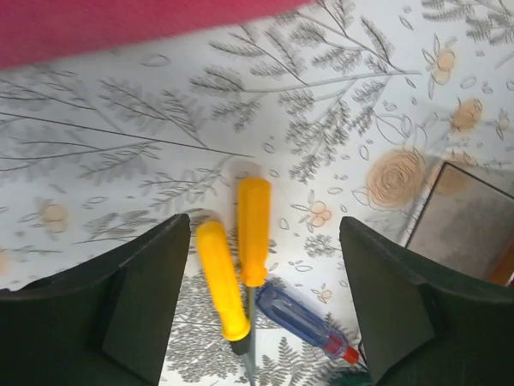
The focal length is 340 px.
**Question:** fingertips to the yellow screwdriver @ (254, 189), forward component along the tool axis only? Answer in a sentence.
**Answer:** The gripper's remaining advance to be level with the yellow screwdriver @ (254, 189) is 1.0 inches.

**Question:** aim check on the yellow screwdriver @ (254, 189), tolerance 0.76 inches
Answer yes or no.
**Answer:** yes

